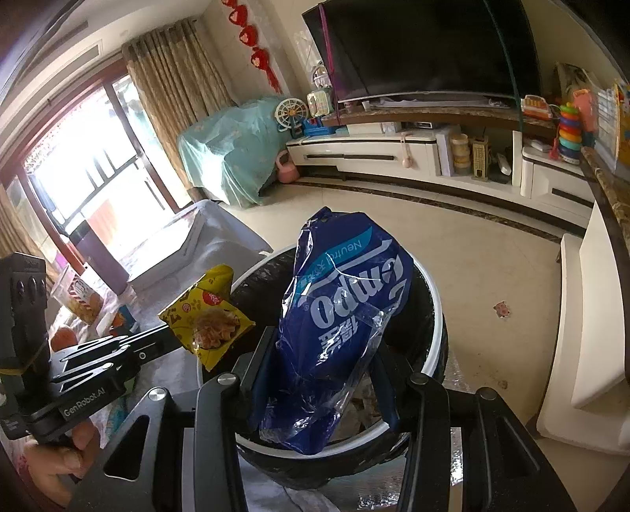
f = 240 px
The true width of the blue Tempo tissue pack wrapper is 4.1 centimetres.
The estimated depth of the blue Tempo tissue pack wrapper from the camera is 9.2 centimetres.
